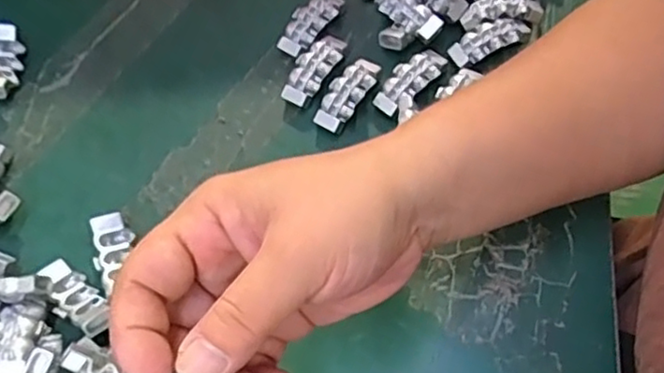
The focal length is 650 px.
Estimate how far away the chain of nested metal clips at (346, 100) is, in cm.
35.9
